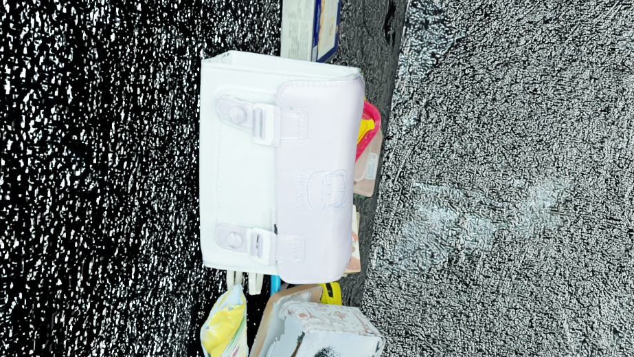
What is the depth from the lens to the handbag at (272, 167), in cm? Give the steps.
Edge pixels: (281, 57), (282, 280)
True span parallel to the image plane ≈ 21.0 cm
Apparent span = sqrt((282 - 281)^2 + (280 - 57)^2) = 223 px
Focal length ≈ 630 px
Distance = focal length * true span / apparent span = 630 * 21.0 / 223 = 59.3 cm
